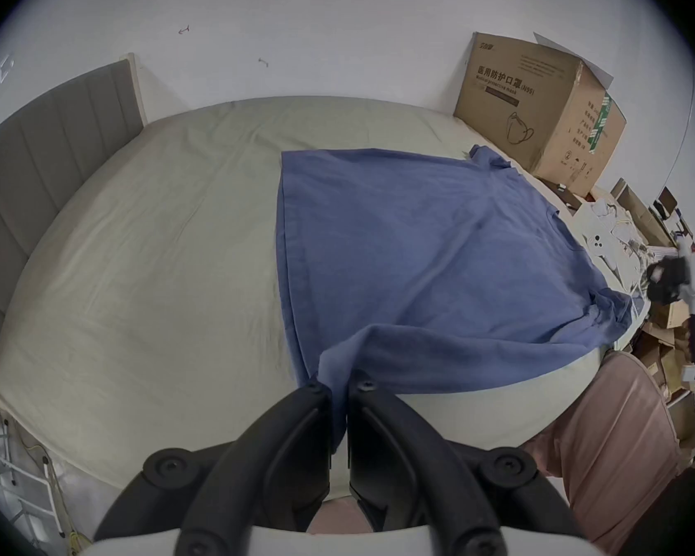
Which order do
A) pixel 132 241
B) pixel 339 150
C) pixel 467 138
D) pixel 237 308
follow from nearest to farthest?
pixel 237 308 → pixel 132 241 → pixel 339 150 → pixel 467 138

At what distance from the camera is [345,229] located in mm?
290

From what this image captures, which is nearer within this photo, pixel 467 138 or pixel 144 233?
pixel 144 233

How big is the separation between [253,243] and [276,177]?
0.153 metres

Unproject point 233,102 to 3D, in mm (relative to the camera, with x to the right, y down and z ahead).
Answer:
(-461, -724, 712)

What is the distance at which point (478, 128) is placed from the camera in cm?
81.5

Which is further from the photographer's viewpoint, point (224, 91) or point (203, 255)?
point (224, 91)

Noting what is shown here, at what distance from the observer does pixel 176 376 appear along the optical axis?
163mm

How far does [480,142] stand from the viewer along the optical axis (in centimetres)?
68.3

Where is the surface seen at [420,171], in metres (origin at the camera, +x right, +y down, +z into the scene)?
(0.145, -0.210, 0.419)

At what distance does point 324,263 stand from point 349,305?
0.058 m

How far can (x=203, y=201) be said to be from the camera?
0.302 meters

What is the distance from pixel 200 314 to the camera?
0.662 feet

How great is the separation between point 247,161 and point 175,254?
24.0cm

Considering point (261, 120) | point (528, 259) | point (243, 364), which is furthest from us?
point (261, 120)

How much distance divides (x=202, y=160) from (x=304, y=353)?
0.446 meters

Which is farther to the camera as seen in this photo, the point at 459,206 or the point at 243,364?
the point at 459,206

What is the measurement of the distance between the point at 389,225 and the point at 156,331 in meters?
0.303

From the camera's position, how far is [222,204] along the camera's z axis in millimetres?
300

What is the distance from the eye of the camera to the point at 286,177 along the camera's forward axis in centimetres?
35.0

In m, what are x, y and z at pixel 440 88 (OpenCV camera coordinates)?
(0.465, -0.918, 0.841)

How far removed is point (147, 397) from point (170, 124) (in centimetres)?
94.4

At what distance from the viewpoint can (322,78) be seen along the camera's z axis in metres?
0.756
